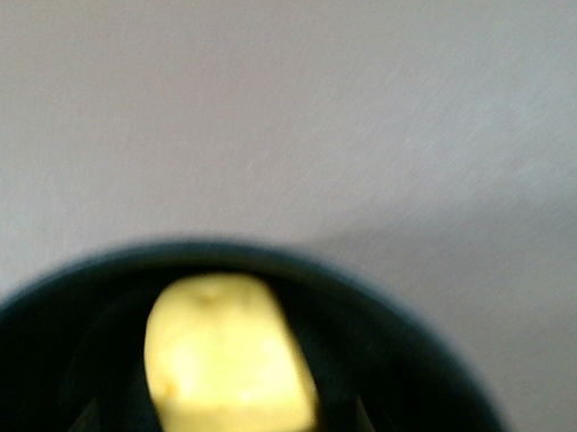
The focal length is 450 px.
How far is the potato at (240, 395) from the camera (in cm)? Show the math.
Physical size ≈ 5.1 cm
Endpoints: (161, 425), (309, 370)
Size in the image = √((309 - 161)² + (425 - 370)²) = 158 px
Distance = focal length × physical size / size in the image = 450 × 5.1 / 158 = 14.5 cm
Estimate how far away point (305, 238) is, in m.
0.20
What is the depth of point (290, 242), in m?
0.20
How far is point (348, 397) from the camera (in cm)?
18.8
